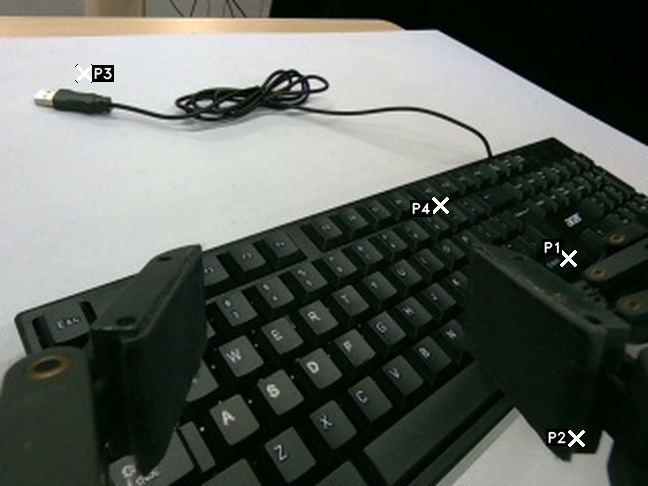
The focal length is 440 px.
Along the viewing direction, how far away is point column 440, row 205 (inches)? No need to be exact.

about 11 in

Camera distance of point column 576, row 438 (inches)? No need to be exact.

about 3 in

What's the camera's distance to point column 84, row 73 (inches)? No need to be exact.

about 12 in

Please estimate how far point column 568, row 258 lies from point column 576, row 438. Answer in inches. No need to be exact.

about 9 in

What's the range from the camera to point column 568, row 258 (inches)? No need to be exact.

about 11 in

